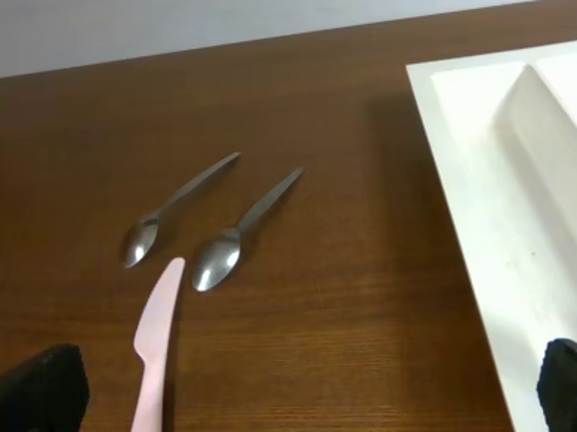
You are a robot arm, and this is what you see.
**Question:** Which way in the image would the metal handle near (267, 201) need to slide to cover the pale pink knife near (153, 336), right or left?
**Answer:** left

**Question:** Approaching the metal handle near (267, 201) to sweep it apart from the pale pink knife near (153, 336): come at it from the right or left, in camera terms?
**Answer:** left

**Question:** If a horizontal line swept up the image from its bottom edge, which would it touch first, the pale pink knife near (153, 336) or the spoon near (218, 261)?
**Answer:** the pale pink knife

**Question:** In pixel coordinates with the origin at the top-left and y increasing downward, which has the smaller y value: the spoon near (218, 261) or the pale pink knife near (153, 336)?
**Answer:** the spoon

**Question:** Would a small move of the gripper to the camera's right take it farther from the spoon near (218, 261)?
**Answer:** yes

